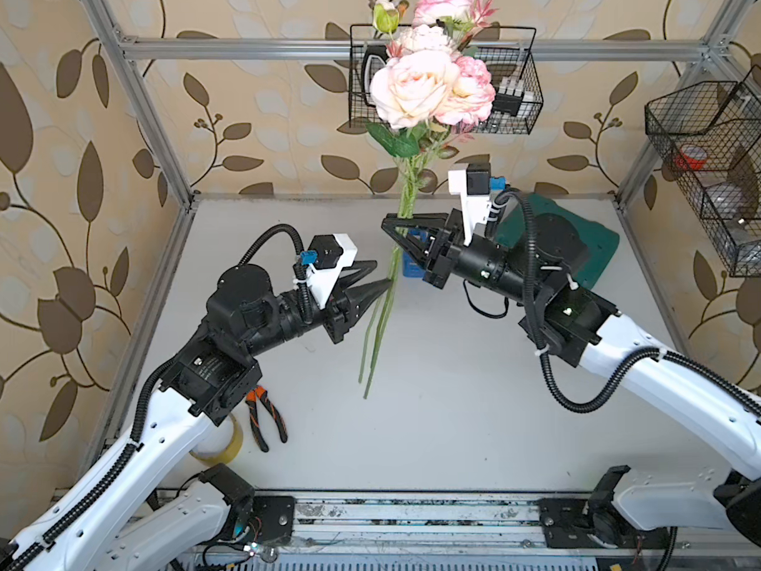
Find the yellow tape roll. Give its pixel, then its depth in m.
(230, 453), 0.802 m
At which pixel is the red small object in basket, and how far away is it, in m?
(681, 159), 0.828 m
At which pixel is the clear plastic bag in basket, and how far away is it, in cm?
(726, 201), 81.1 cm
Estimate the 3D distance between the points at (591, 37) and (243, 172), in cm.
86.1
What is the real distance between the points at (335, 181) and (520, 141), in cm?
48.1
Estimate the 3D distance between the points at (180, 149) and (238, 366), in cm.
82.1
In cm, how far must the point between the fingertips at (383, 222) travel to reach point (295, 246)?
12.2
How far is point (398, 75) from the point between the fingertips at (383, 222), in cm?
20.1
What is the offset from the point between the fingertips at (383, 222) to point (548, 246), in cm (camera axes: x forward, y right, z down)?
-11.0, 16.9, 2.9
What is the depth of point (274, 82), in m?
1.01
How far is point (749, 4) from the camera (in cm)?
84.8
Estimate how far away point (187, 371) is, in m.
0.50
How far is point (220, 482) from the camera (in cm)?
66.1
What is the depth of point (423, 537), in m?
0.74
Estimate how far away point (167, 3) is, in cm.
88.6
